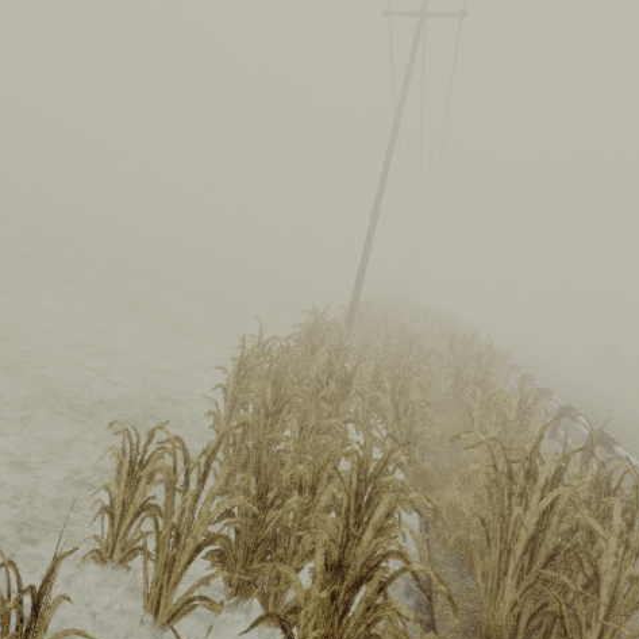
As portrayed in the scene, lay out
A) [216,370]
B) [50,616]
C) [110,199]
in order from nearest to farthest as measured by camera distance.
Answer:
[50,616] → [216,370] → [110,199]

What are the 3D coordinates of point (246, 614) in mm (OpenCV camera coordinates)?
(-655, 2621, 4164)

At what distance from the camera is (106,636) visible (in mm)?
3587

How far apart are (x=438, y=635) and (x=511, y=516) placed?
1.30m

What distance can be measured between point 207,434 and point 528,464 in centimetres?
490

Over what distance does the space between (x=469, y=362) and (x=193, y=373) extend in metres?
9.46

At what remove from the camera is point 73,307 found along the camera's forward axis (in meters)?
11.8

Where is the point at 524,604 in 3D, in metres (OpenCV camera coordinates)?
(1.85, 2.54, 4.14)

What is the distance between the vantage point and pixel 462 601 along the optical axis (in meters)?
4.61

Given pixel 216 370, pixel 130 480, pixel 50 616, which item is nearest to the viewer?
pixel 50 616

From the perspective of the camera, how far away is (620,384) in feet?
102

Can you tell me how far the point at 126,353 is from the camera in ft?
31.5

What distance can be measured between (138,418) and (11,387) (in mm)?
1954

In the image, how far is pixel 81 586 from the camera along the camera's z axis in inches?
155

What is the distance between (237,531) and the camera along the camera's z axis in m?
4.22

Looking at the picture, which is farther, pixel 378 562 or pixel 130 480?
pixel 130 480

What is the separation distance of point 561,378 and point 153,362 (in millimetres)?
21725

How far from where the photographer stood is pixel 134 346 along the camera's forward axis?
10.2 metres

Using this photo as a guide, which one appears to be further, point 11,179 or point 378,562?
point 11,179

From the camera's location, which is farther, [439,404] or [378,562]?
[439,404]
